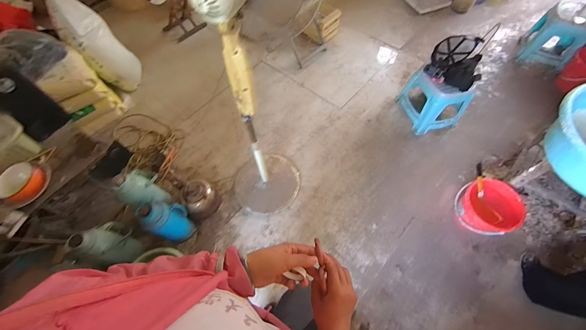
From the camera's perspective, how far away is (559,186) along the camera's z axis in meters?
1.561

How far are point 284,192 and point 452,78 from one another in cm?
116.7

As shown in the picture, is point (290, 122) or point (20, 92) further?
point (290, 122)

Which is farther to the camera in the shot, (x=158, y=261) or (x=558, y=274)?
(x=558, y=274)

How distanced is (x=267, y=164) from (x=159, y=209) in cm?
70.1

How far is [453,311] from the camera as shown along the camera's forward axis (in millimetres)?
1238

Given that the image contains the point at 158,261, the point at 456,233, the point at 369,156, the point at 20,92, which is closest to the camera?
the point at 158,261

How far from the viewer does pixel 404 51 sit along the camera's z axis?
6.973 ft

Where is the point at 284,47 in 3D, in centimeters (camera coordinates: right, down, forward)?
(-7.3, -98.6, 210.7)

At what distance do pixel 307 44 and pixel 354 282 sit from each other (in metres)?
1.863

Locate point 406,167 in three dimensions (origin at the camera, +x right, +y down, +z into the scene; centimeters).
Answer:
(72.4, 1.3, 159.5)

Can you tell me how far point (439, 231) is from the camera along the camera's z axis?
139.9 centimetres

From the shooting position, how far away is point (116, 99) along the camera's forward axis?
1.780 m

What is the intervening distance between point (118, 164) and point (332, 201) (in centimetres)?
151.2

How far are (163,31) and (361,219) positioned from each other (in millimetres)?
2457

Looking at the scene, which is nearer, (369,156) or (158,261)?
(158,261)

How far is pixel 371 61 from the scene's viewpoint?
83.26 inches

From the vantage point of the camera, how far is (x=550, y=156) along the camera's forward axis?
1.035 m

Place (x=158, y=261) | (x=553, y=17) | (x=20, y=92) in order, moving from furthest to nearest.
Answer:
1. (x=553, y=17)
2. (x=20, y=92)
3. (x=158, y=261)

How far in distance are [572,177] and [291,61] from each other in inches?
71.67

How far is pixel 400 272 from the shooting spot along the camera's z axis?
132.5cm

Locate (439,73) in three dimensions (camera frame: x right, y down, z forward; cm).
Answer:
(85.9, -53.9, 147.1)

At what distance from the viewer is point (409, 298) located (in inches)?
50.25
